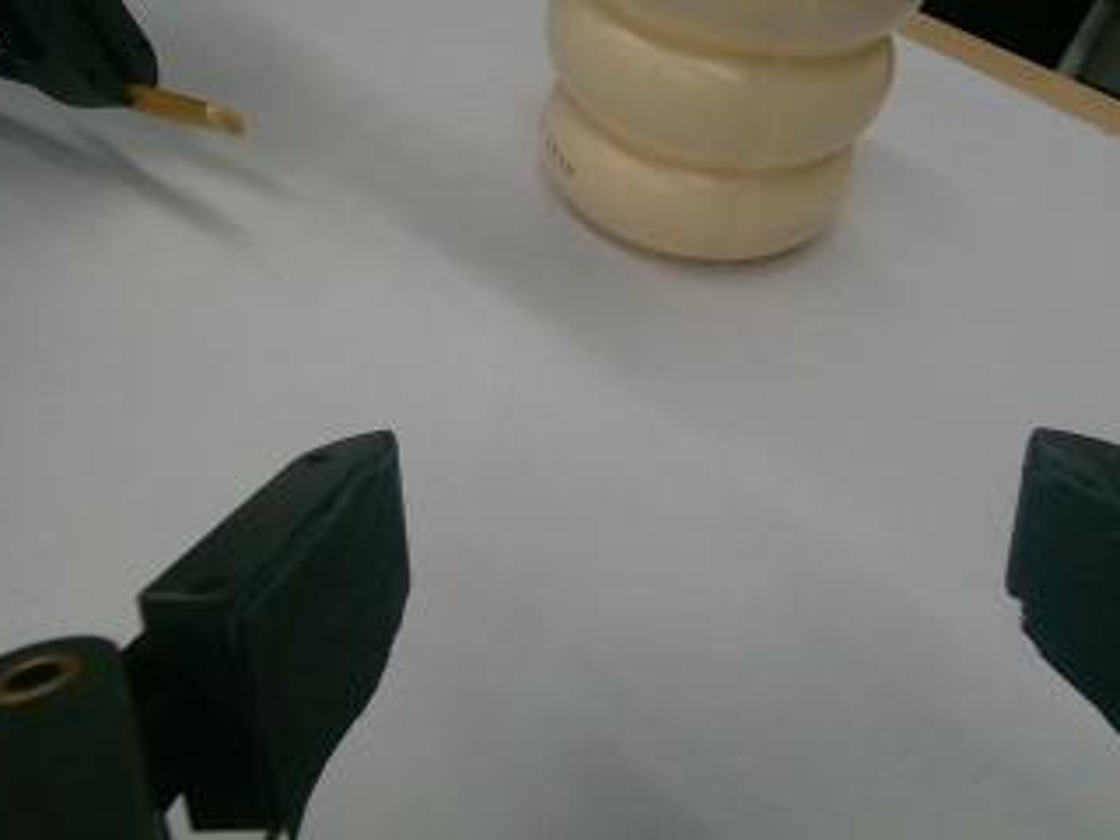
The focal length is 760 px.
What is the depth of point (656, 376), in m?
0.21
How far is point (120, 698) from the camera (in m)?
0.06
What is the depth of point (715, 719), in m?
0.15
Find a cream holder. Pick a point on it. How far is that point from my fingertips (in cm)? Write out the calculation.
Where the fingertips would meet: at (699, 463), depth ~ 11.2 cm
Cream holder: at (712, 120), depth ~ 19.6 cm
Forward = object depth - fingertip depth = 19.6 - 11.2 = 8.4 cm
Right of the fingertips ~ 1.0 cm
Down from the fingertips ~ -8.4 cm
Distance = sqrt(forward**2 + right**2 + down**2) = sqrt(8.4**2 + 1.0**2 + (-8.4)**2) = 11.9 cm
